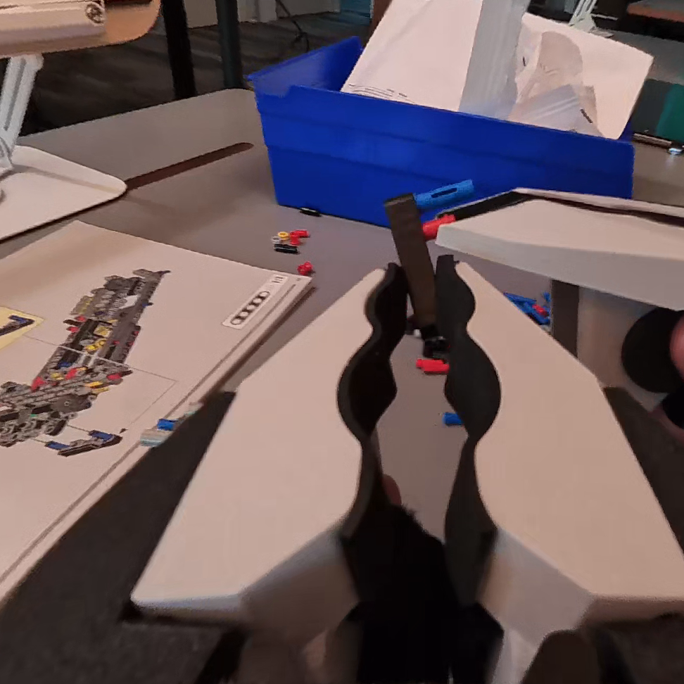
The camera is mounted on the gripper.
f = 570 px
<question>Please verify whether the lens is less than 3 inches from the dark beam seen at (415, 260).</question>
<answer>no</answer>
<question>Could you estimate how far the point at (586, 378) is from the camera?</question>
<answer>approx. 3.7 inches</answer>
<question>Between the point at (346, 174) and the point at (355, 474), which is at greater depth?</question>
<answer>the point at (346, 174)</answer>
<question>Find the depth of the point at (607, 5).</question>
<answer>approx. 125.9 inches</answer>
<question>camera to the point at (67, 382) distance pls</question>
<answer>approx. 12.4 inches</answer>
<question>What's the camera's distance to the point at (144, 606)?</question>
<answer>approx. 2.7 inches</answer>
